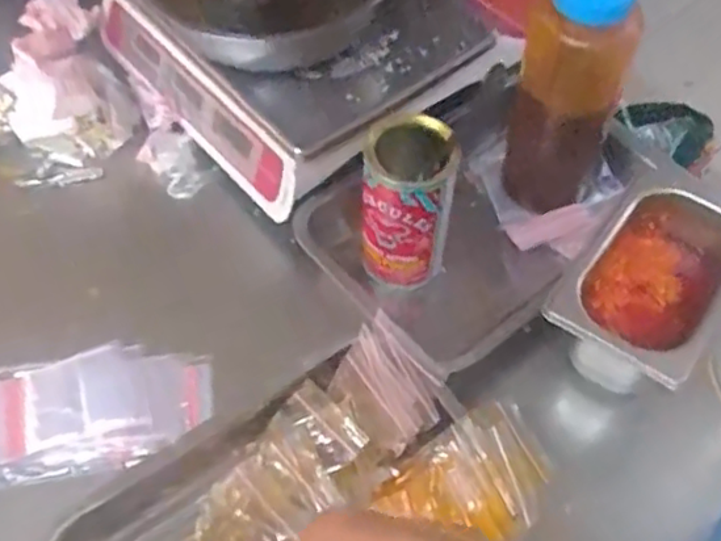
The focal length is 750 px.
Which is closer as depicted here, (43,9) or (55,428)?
(55,428)

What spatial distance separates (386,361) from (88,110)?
408 mm

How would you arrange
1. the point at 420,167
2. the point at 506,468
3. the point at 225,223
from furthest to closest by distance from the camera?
1. the point at 225,223
2. the point at 420,167
3. the point at 506,468

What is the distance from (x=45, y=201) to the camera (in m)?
0.752

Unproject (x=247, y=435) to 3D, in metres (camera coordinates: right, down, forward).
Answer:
(-0.084, 0.123, 0.569)

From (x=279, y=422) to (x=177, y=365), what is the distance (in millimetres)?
114

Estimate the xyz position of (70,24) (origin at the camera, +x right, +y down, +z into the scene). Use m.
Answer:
(-0.284, -0.242, 0.755)

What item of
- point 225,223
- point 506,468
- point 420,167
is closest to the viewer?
point 506,468

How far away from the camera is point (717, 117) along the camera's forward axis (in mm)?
2080

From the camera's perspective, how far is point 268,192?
676 mm

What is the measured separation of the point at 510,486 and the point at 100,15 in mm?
630

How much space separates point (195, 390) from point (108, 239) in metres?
0.214

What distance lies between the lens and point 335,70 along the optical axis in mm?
676

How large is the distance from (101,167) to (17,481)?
0.310 metres

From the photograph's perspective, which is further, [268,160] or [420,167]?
[268,160]

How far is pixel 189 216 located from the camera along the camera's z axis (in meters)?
0.742

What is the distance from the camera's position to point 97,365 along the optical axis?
0.624m

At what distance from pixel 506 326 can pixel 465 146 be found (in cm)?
22.3

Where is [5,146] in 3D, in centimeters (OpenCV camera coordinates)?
(-35.0, -12.3, 76.4)

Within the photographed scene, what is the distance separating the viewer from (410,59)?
0.683 meters

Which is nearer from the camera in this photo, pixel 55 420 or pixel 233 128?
pixel 55 420

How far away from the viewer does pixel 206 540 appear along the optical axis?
0.538 m

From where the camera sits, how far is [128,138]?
78.0 centimetres
